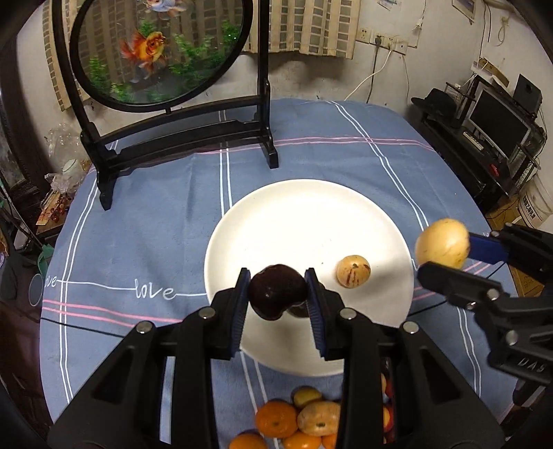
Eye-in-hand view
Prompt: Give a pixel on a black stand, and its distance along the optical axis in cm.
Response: (180, 138), 34.8 cm

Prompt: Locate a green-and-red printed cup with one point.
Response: This image doesn't seem to have a green-and-red printed cup in it.

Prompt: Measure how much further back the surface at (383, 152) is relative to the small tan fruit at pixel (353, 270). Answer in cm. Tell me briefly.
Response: by 17.0 cm

